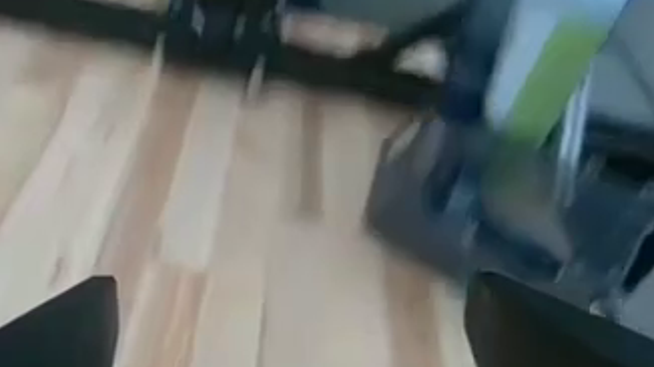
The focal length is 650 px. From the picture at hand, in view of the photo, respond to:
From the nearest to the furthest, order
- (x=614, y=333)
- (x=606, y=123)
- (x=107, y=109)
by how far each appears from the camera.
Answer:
(x=614, y=333) < (x=107, y=109) < (x=606, y=123)

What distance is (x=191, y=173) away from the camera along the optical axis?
0.561 meters

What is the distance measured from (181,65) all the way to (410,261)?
0.332 metres

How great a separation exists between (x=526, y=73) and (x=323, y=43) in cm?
27.8

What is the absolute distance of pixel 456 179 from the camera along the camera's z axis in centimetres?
61.4

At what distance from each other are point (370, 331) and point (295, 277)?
0.068 metres

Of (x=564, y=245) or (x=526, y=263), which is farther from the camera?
(x=564, y=245)

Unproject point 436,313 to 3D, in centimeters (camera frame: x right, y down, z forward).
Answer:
(8.2, 10.0, 51.3)

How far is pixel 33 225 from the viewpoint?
461mm

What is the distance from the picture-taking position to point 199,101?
2.146ft

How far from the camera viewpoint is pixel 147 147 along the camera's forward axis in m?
0.571

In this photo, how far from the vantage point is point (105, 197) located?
0.506m

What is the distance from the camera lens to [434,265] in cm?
54.2

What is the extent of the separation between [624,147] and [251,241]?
0.484 meters

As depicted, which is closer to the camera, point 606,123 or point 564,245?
point 564,245

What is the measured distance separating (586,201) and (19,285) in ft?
1.535

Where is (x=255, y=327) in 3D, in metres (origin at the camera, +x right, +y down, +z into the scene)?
(-0.051, 0.101, 0.453)

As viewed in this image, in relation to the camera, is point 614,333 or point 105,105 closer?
point 614,333

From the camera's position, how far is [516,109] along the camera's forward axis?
60.4 cm

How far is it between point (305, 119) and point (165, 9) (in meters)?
0.228

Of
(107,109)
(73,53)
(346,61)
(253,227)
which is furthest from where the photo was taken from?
(346,61)

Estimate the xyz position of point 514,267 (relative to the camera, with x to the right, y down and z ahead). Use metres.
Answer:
(0.139, 0.064, 0.513)

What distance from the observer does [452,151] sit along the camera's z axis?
0.630m
